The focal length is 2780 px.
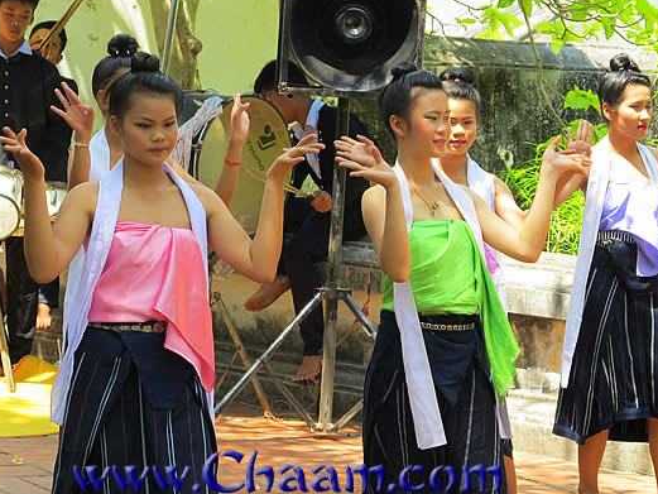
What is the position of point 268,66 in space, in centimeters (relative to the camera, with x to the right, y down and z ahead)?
(-33, -99, 1528)

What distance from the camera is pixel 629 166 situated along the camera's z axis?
458 inches

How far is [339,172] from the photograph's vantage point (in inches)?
544

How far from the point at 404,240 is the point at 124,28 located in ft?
41.2

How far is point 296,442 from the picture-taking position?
543 inches

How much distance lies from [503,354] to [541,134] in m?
7.60

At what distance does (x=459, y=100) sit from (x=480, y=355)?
1.70 metres

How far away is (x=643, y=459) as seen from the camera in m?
12.9

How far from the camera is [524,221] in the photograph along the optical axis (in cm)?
915

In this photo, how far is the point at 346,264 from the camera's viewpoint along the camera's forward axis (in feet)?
49.6

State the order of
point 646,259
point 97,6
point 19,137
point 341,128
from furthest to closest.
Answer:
point 97,6
point 341,128
point 646,259
point 19,137

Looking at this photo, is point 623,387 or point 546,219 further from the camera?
point 623,387

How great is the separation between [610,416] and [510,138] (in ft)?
15.7

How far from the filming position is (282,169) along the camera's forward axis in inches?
313

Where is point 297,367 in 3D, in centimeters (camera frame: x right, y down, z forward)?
(-18, 67, 1548)

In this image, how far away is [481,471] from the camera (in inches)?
334

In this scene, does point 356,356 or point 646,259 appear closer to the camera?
point 646,259

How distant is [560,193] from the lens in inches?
437

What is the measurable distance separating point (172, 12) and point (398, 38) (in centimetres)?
245

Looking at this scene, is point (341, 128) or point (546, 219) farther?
point (341, 128)

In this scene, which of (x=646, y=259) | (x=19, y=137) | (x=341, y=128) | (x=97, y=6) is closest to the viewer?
(x=19, y=137)

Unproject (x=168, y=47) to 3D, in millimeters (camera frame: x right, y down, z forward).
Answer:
(-860, -1070, 14921)

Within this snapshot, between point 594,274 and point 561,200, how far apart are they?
0.78m
